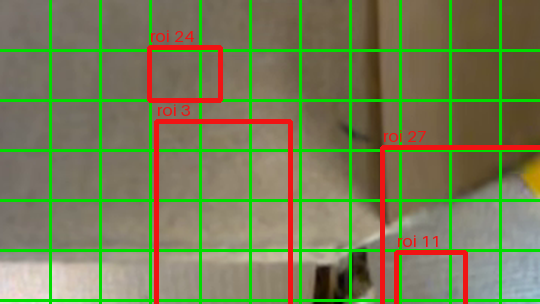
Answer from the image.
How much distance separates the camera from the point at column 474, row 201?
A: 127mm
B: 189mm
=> B
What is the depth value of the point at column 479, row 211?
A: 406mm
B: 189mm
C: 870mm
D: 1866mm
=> B
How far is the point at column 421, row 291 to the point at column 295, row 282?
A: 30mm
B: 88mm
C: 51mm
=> C
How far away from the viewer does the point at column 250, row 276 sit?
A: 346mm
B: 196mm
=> B
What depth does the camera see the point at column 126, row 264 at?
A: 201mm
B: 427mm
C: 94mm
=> A
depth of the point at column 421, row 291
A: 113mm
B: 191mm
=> B
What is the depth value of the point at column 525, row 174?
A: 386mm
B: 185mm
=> B
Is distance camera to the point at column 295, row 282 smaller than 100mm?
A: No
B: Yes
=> A
